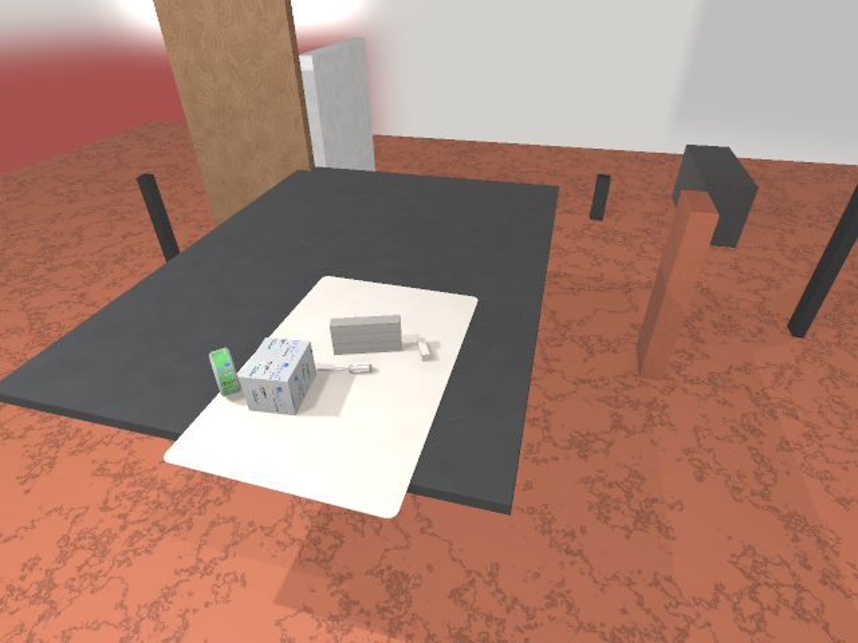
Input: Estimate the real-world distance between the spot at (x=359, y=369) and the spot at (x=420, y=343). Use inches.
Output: 5
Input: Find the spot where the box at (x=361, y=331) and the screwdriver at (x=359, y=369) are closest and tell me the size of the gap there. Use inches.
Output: 2
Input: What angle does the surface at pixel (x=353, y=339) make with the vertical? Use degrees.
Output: 0
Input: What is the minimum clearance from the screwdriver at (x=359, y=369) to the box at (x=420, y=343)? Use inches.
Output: 4
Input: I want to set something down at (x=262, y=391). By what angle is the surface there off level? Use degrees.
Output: 90
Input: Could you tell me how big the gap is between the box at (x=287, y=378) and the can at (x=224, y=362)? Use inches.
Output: 1
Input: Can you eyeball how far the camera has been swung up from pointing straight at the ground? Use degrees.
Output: 54
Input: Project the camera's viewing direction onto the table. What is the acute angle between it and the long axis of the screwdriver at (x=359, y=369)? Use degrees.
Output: 88
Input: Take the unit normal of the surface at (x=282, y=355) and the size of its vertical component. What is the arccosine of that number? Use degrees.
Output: 0
